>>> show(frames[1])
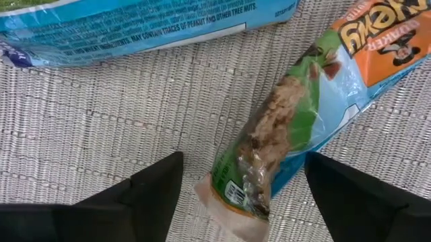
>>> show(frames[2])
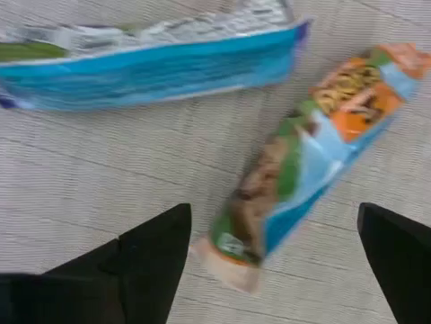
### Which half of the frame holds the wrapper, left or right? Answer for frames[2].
right

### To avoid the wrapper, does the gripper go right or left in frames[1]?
left

